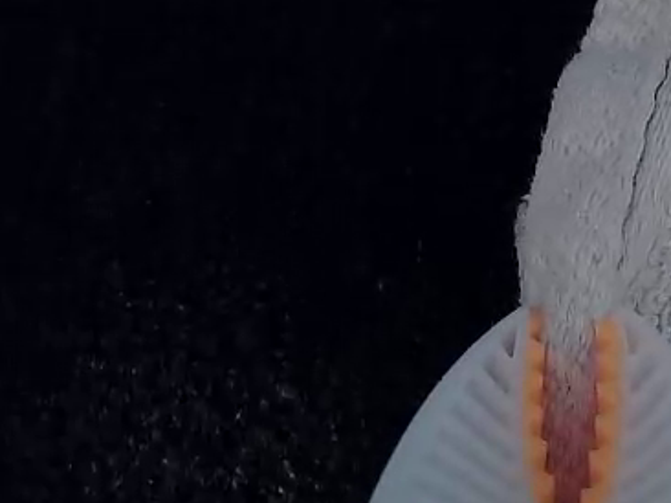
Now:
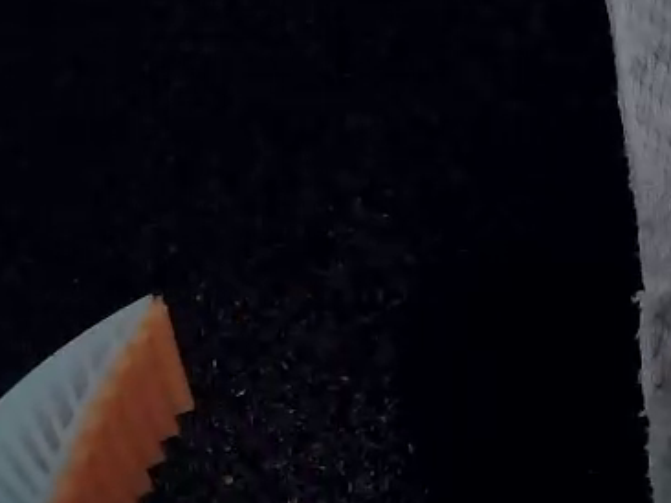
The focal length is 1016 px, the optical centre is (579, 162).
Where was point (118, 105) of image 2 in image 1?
[59, 345]
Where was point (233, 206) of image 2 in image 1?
[171, 458]
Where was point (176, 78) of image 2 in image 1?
[114, 330]
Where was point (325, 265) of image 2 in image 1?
out of view
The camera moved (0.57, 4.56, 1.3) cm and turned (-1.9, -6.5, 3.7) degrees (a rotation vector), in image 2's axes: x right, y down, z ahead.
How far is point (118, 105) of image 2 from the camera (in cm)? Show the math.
Same point in image 1: (59, 345)
Lens distortion: too large to triangulate
Depth ≈ 16.7 cm
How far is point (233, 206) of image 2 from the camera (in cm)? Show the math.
Same point in image 1: (171, 458)
Lens distortion: too large to triangulate
Depth ≈ 16.2 cm
